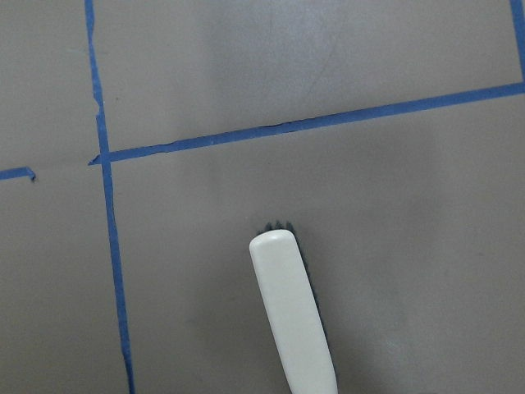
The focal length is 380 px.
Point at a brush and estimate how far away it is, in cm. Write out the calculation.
Location: (291, 321)
Edge pixels: (268, 318), (317, 304)
Apparent size = √((317 - 268)² + (318 - 304)²) = 51 px
Physical size ≈ 4.1 cm
Depth = focal length × physical size / apparent size = 380 × 4.1 / 51 = 30.5 cm
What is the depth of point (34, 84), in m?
0.399
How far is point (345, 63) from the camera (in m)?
0.351
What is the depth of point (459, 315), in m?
0.333
